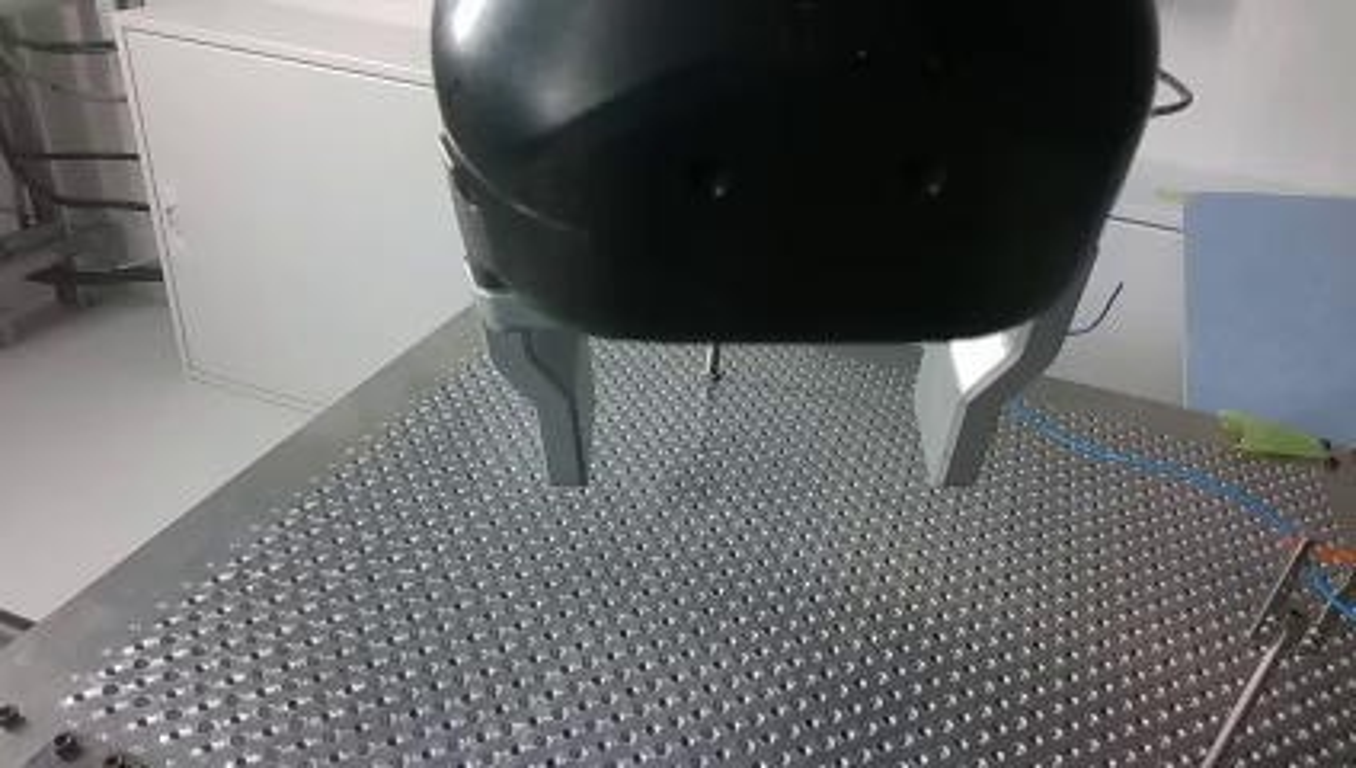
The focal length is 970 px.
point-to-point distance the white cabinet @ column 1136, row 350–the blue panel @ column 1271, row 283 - 24 cm
